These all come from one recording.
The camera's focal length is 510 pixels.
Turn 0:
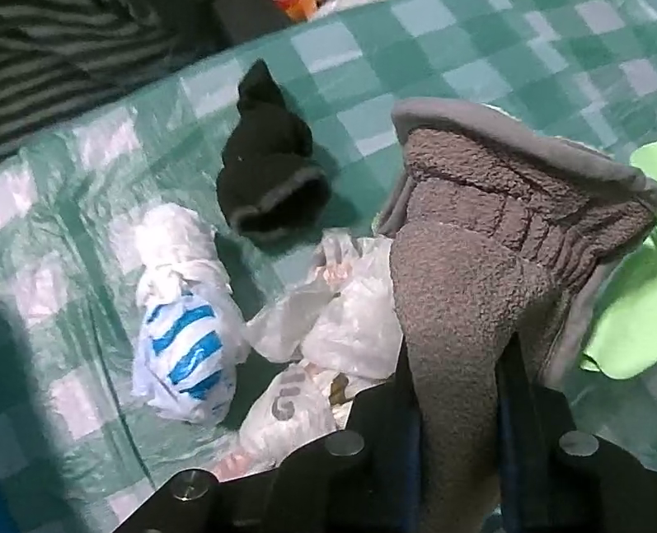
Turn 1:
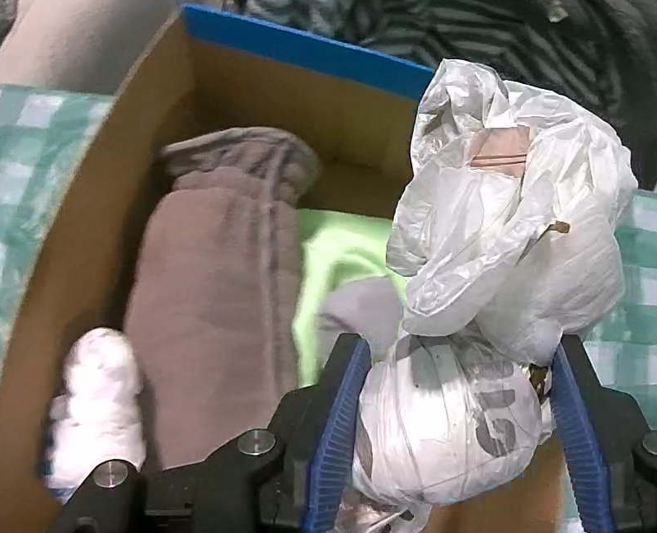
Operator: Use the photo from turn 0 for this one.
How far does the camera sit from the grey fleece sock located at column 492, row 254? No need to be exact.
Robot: Approx. 4 inches
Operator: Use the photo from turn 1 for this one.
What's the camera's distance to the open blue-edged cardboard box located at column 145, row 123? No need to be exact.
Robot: Approx. 10 inches
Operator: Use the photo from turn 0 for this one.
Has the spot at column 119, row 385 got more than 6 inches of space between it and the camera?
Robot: Yep
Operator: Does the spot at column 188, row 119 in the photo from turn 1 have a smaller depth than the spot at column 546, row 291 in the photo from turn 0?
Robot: Nope
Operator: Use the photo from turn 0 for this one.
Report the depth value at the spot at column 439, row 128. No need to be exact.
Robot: Approx. 4 inches
